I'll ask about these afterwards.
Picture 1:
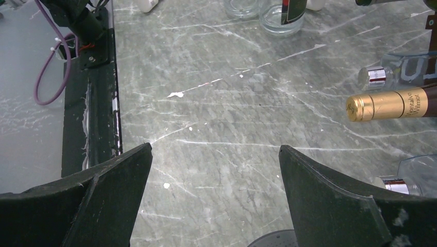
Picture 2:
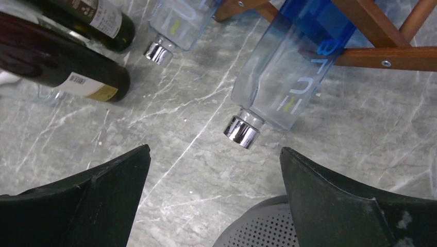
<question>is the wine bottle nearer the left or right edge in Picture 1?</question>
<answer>Right.</answer>
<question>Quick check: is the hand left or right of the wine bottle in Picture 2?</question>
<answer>Right.</answer>
